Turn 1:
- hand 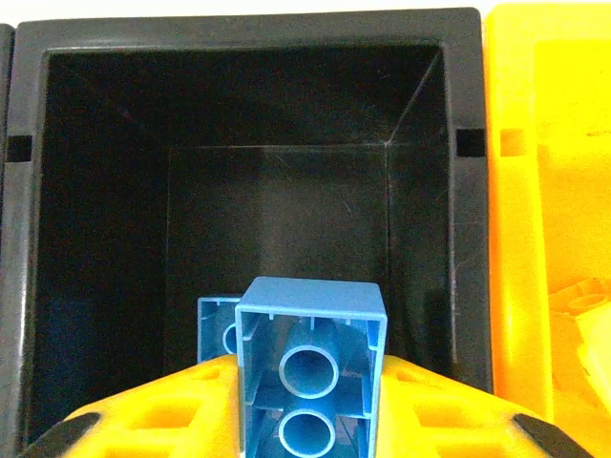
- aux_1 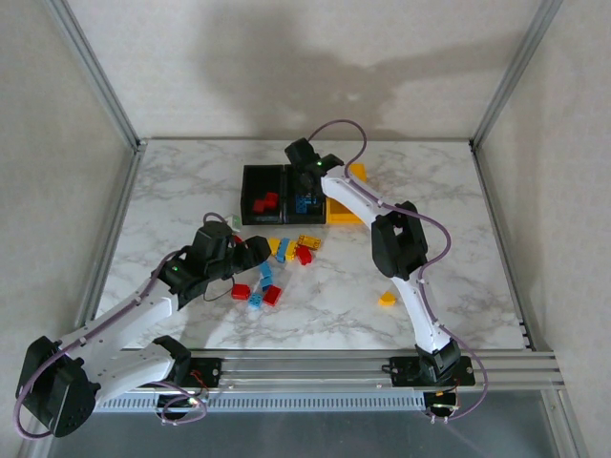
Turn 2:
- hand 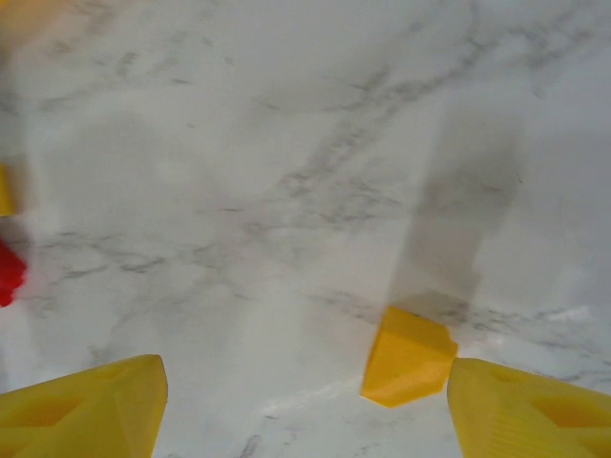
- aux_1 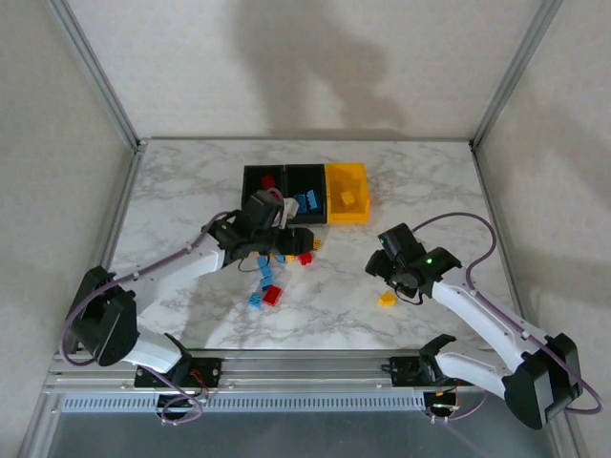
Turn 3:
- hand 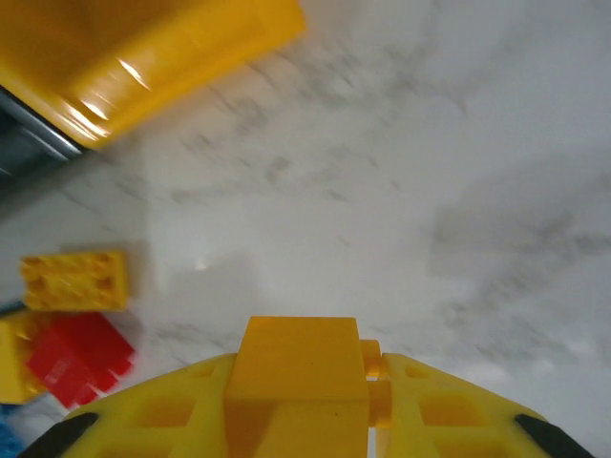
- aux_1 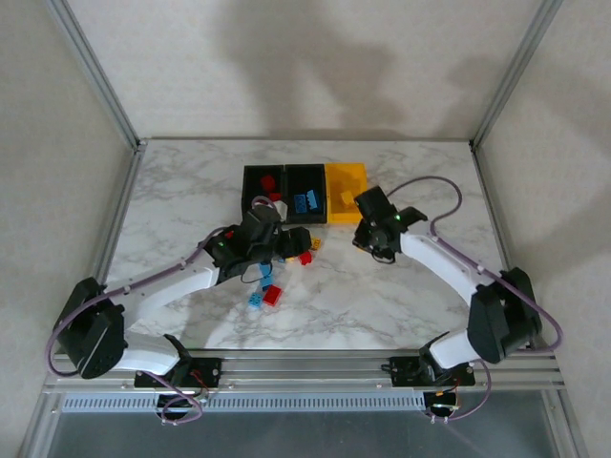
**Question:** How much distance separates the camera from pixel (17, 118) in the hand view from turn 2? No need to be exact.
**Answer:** 9 inches.

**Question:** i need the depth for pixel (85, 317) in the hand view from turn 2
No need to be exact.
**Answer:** 9 inches.

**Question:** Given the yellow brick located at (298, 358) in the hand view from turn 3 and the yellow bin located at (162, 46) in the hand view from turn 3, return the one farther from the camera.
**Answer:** The yellow bin.

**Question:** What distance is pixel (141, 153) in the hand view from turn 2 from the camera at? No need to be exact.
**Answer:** 8 inches.

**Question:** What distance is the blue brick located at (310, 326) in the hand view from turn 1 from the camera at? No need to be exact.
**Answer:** 3 inches.

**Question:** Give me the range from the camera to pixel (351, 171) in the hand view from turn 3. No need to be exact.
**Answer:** 7 inches.

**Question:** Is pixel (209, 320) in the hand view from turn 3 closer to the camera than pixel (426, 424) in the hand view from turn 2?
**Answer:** No.

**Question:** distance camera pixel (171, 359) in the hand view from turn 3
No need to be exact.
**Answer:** 9 inches.

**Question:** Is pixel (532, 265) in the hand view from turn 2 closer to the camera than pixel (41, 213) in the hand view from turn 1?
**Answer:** No.

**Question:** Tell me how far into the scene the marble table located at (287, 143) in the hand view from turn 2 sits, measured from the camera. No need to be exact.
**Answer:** 7 inches.

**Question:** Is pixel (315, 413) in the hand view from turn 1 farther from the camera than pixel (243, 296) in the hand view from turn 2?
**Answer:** No.

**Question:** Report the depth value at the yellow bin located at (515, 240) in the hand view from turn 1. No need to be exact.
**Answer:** 3 inches.

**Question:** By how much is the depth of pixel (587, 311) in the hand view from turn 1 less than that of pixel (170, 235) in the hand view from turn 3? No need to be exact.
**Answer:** 3 inches.

